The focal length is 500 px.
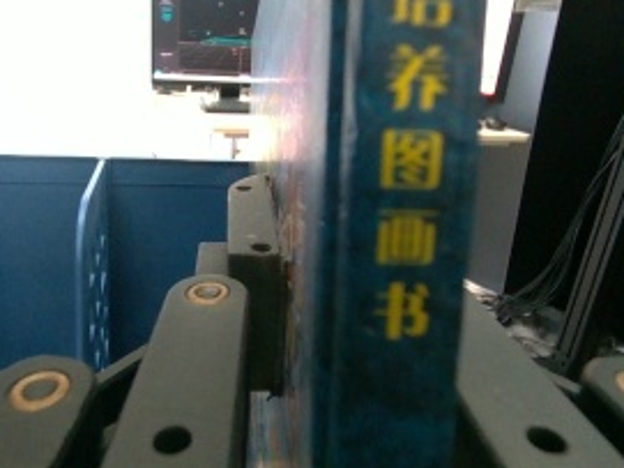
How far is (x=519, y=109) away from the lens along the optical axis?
1726mm

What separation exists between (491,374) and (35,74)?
4.758 feet

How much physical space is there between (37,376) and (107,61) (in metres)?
1.471

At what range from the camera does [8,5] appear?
1140 mm

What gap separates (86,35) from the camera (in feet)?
4.184

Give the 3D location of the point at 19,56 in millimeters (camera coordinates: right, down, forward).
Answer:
(-744, -452, 1190)

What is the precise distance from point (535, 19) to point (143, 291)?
5.791 feet

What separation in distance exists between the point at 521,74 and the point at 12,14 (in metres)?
1.533

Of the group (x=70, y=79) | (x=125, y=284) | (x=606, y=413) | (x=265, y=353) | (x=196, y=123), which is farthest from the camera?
(x=196, y=123)

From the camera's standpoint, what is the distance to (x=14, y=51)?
1181mm

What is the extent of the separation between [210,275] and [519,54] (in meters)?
1.897

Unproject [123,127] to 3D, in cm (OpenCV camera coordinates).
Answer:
(-56.0, -31.4, 142.7)

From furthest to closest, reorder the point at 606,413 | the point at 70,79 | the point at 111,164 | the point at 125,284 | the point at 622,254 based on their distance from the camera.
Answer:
1. the point at 622,254
2. the point at 70,79
3. the point at 125,284
4. the point at 111,164
5. the point at 606,413

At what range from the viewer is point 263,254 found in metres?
0.088

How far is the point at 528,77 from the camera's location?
1.683 m

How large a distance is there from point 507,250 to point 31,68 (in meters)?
1.591

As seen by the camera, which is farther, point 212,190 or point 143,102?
point 143,102

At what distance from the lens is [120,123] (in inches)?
55.89

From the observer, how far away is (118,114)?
1.406 metres

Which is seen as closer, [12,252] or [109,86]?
[12,252]

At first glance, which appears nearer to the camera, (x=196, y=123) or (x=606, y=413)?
(x=606, y=413)

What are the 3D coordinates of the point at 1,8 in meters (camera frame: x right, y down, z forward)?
(-0.758, -0.552, 1.132)

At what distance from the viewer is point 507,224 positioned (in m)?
1.786
